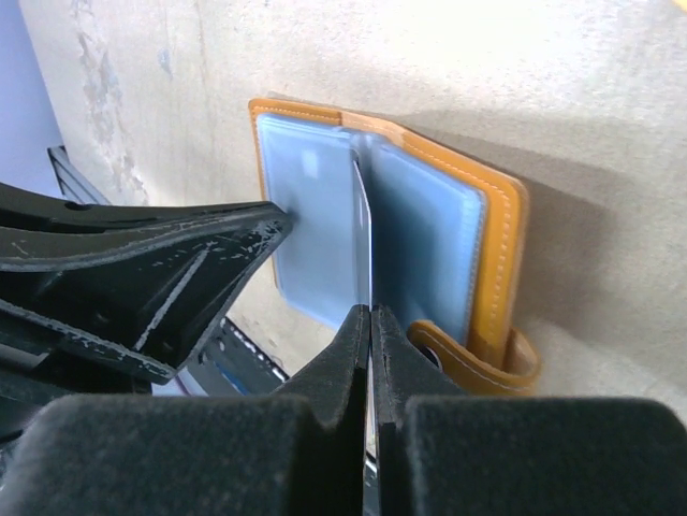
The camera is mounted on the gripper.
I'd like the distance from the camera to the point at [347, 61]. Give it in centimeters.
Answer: 17.2cm.
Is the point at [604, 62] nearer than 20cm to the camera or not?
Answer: Yes.
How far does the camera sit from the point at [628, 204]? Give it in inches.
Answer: 4.5in.
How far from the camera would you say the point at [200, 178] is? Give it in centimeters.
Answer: 31.0cm.
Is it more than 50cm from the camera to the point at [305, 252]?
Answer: No.
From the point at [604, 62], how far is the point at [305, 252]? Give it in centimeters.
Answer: 13.9cm.
